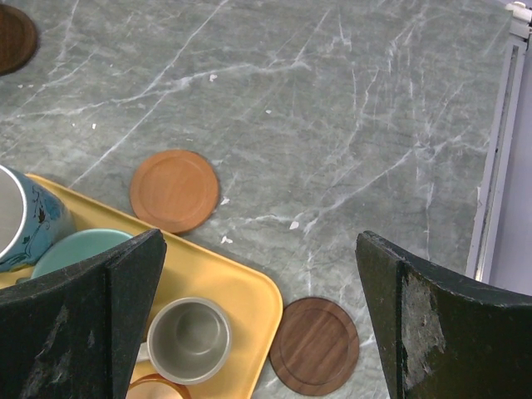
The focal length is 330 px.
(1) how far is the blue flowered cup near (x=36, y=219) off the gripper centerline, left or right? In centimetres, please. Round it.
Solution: 17 centimetres left
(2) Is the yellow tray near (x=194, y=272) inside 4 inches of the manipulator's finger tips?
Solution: no
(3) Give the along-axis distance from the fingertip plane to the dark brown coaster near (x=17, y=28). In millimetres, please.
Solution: 293 millimetres
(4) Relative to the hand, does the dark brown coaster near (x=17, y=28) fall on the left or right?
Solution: left
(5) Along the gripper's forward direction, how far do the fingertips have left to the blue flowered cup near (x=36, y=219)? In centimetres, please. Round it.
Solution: 5 centimetres
